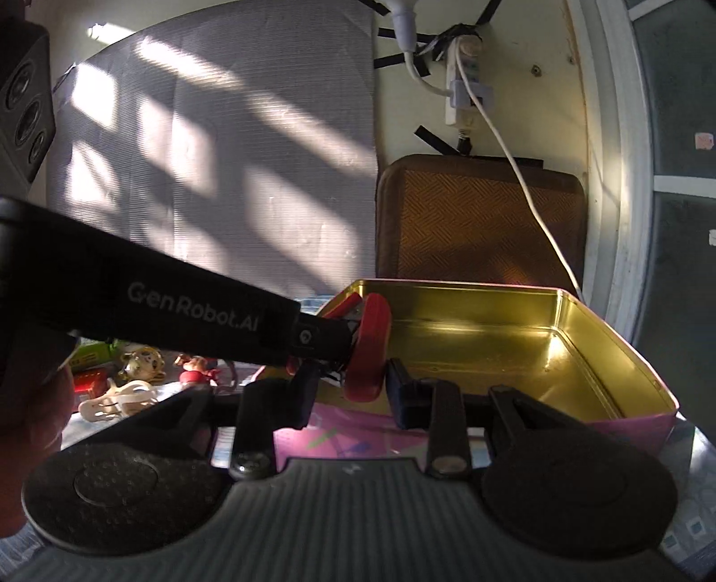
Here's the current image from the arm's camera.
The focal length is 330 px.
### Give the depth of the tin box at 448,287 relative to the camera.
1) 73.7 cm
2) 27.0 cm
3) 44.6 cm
3)

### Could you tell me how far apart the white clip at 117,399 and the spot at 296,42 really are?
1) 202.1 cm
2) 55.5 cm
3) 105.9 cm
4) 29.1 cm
2)

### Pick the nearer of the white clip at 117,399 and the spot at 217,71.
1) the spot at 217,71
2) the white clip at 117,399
2)

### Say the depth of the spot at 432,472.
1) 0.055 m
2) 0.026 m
1)

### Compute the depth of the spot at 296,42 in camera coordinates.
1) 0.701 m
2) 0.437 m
2)

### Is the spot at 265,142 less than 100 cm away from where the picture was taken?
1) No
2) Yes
2)

